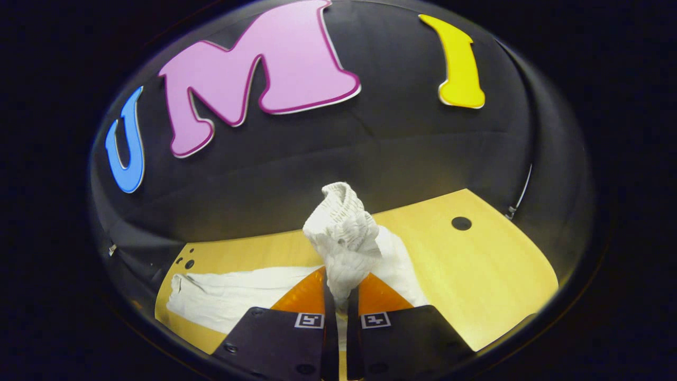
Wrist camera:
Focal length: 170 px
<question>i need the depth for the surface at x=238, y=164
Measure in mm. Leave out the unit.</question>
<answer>320</answer>
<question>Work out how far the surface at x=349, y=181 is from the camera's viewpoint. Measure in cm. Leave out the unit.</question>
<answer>38.6</answer>
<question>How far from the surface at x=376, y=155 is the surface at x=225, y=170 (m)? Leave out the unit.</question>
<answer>0.343</answer>
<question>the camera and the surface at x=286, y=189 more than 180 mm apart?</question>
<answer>yes</answer>
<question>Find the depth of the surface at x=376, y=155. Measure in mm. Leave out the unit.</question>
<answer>347</answer>
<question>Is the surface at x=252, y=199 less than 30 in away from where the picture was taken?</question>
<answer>yes</answer>
